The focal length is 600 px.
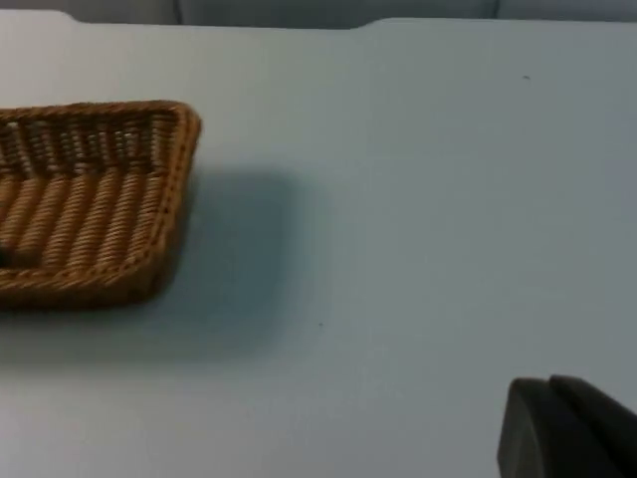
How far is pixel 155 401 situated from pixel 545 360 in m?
0.276

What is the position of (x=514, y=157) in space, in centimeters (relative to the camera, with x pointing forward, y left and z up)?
(56.9, -18.3, 9.2)

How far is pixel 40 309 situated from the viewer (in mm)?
477

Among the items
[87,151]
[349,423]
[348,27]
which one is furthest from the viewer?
[348,27]

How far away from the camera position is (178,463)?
39.9cm

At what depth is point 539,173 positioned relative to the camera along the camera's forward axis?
554mm

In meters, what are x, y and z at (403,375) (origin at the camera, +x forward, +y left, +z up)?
(0.431, -0.061, -0.085)

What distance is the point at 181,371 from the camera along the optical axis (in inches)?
17.41

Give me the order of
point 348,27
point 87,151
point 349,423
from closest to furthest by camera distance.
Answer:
point 349,423, point 87,151, point 348,27

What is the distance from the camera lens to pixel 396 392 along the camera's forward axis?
0.423m

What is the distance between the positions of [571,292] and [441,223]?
117 millimetres

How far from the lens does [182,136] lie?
1.684ft

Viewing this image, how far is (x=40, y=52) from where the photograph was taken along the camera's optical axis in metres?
0.725

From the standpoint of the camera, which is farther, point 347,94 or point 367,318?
point 347,94

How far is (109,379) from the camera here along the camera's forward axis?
44.2cm

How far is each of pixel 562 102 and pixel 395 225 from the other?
0.241 meters

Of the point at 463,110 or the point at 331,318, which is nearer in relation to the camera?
the point at 331,318

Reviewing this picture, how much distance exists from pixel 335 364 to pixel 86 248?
23.5 centimetres

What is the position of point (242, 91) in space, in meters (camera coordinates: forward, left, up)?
(0.661, 0.081, 0.180)

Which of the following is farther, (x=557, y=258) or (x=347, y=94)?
(x=347, y=94)

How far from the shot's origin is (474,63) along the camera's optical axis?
0.671 meters

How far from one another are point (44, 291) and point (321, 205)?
23.7 cm

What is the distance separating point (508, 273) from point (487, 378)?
0.324 feet
